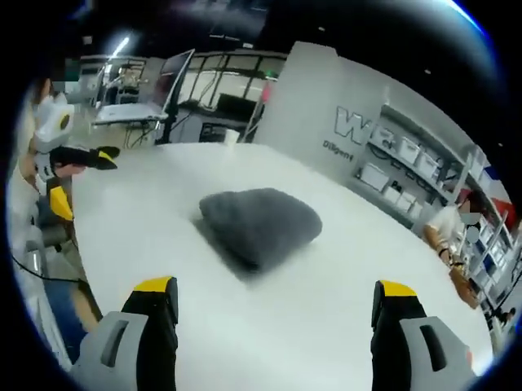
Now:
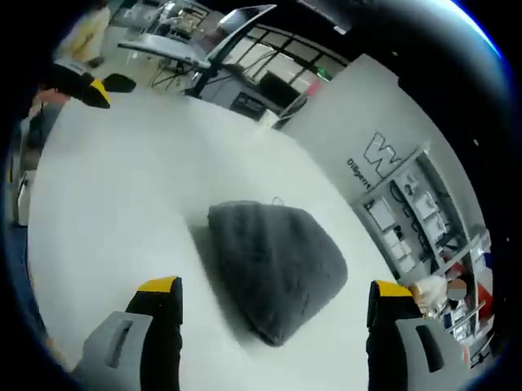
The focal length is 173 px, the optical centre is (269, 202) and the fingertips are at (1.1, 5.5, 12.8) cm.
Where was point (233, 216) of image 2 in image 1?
[213, 202]
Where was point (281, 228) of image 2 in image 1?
[252, 200]
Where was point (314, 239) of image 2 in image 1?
[280, 202]
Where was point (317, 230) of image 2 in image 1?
[283, 196]
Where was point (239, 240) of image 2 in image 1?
[219, 214]
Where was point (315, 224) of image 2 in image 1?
[281, 193]
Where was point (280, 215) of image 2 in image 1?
[250, 193]
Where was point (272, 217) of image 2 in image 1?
[244, 196]
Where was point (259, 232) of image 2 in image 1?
[233, 206]
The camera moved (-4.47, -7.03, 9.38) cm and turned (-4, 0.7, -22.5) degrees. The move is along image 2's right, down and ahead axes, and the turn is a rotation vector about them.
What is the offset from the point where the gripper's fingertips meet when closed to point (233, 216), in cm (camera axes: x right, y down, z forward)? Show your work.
Same point in image 1: (213, 202)
Lens distortion: small
Corrected for the turn = (213, 202) rotated by (4, -0.7, 22.5) degrees = (217, 168)
Disparity in y = 168 - 216 = -48 px
Pixels from centre = 168 - 202 = -34 px
Depth = (focal length * move down - pixels from centre * move ahead) / disparity = (173 * (-7.03) - (-34) * 9.38) / (-48) = (-1216.19 - (-318.92)) / (-48) = -897.27 / (-48) = 18.7 cm
Right of the camera = (x - centre x) * depth / focal length = (233 - 269) * 18.7 / 173 = -3.9 cm
Down from the camera = (y - centre y) * depth / focal length = (216 - 202) * 18.7 / 173 = 1.5 cm
Offset = (right, down, depth) - fingertips = (-3.9, 1.5, 18.7) - (1.1, 5.5, 12.8) = (-5.0, -4.0, 5.9) cm
Would closing now pinch that exact spot? no
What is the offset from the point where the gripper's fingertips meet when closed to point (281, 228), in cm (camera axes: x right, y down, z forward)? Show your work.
Same point in image 1: (252, 200)
Lens distortion: small
Corrected for the turn = (252, 200) rotated by (4, -0.7, 22.5) degrees = (254, 181)
Disparity in y = 181 - 228 = -47 px
Pixels from centre = 181 - 202 = -21 px
Depth = (focal length * move down - pixels from centre * move ahead) / disparity = (173 * (-7.03) - (-21) * 9.38) / (-47) = (-1216.19 - (-196.98)) / (-47) = -1019.21 / (-47) = 21.7 cm
Right of the camera = (x - centre x) * depth / focal length = (281 - 269) * 21.7 / 173 = 1.5 cm
Down from the camera = (y - centre y) * depth / focal length = (228 - 202) * 21.7 / 173 = 3.3 cm
Offset = (right, down, depth) - fingertips = (1.5, 3.3, 21.7) - (1.1, 5.5, 12.8) = (0.4, -2.2, 8.9) cm
Would closing now pinch that exact spot? no
